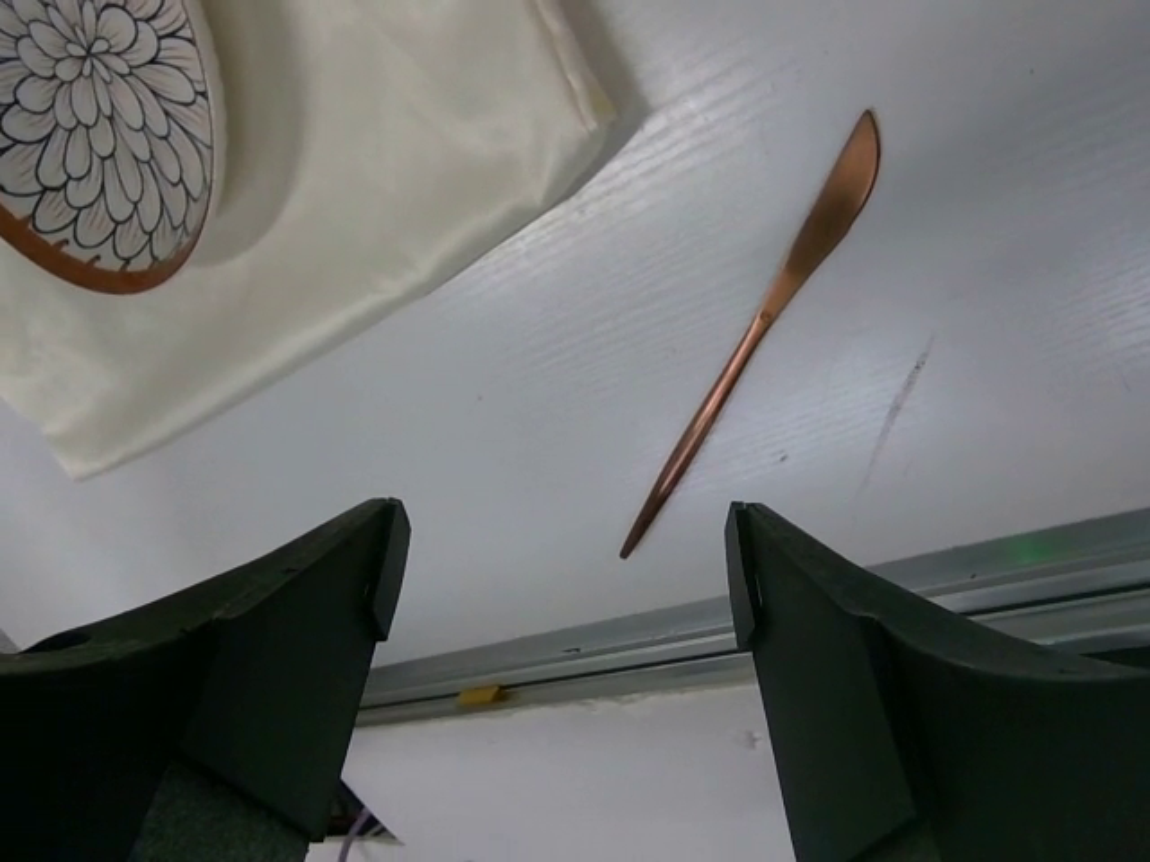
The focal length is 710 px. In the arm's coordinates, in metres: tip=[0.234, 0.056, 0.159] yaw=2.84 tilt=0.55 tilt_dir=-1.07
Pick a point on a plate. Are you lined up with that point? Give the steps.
Plate: pixel (110, 85)
Spot straight below the gripper: (732, 306)
Gap right in the picture ≈ -0.288 m
Gap up in the picture ≈ 0.073 m
Picture right, in the arm's axes = (cos(yaw), sin(yaw)) = (cos(2.84), sin(2.84)) = (-0.955, 0.297)
Picture up, in the arm's axes = (-sin(yaw), cos(yaw)) = (-0.297, -0.955)
Move = gap right * picture right + gap up * picture up = -0.288 * (-0.955, 0.297) + 0.073 * (-0.297, -0.955) = (0.253, -0.155) m
Goal = tip + move = (0.234, 0.056) + (0.253, -0.155) = (0.487, -0.099) m
Distance to move = sqrt(0.253^2 + (-0.155)^2) = 0.297 m
Lined up (within 0.02 m)? 0.297 >= 0.02, so no
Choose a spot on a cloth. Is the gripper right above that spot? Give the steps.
Cloth: pixel (405, 133)
Spot straight below the gripper: (732, 306)
Gap right in the picture ≈ -0.133 m
Gap up in the picture ≈ 0.057 m
Picture right, in the arm's axes = (cos(yaw), sin(yaw)) = (cos(2.84), sin(2.84)) = (-0.955, 0.297)
Picture up, in the arm's axes = (-sin(yaw), cos(yaw)) = (-0.297, -0.955)
Move = gap right * picture right + gap up * picture up = -0.133 * (-0.955, 0.297) + 0.057 * (-0.297, -0.955) = (0.110, -0.094) m
Goal = tip + move = (0.234, 0.056) + (0.110, -0.094) = (0.344, -0.038) m
Distance to move = sqrt(0.110^2 + (-0.094)^2) = 0.145 m
Lined up (within 0.02 m)? 0.145 >= 0.02, so no
